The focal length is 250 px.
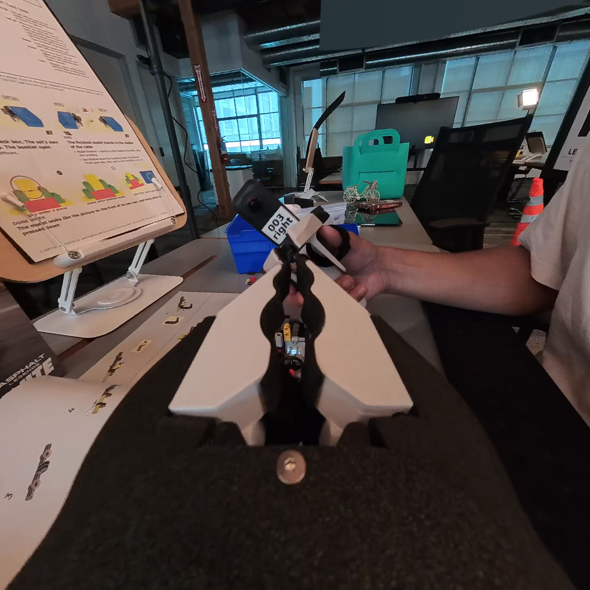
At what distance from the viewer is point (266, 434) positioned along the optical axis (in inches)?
8.84

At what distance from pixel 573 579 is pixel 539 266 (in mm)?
302

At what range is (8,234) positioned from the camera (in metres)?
0.290

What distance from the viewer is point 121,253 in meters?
3.002

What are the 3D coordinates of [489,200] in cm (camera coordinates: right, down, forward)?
(78.9, -38.3, 100.5)

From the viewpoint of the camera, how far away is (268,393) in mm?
70

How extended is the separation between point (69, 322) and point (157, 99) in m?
5.795

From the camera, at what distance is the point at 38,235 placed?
1.026 feet

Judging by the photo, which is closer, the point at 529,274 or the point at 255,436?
the point at 255,436

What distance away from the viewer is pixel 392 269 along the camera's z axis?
319mm

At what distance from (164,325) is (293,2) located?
6.005 meters

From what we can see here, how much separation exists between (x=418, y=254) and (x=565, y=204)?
0.162 metres

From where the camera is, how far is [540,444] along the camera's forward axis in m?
0.197

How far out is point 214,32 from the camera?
14.345ft

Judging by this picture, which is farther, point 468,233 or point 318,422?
point 468,233

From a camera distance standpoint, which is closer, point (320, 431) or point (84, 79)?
point (320, 431)

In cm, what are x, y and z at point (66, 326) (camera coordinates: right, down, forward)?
(-38.7, 5.3, 42.0)

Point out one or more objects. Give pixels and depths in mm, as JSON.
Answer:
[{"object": "blue bin", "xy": [249, 249], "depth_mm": 541}, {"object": "open instruction booklet", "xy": [143, 344], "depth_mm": 365}, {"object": "white stand", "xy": [111, 302], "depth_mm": 469}]
